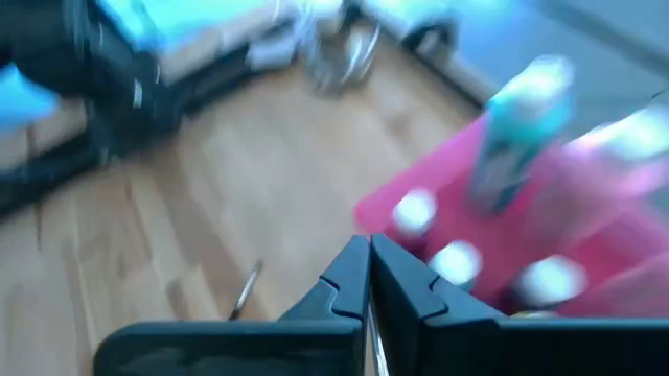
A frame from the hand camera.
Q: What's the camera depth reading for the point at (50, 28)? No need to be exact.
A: 349 mm
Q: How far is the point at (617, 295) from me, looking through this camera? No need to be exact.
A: 242 mm
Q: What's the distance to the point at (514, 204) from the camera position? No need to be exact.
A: 340 mm
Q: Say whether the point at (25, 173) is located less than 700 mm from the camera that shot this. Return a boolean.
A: true
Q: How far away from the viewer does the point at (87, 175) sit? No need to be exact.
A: 466 mm
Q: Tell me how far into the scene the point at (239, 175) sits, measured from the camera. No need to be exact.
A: 423 mm
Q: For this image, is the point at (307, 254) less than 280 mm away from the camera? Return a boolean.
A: false
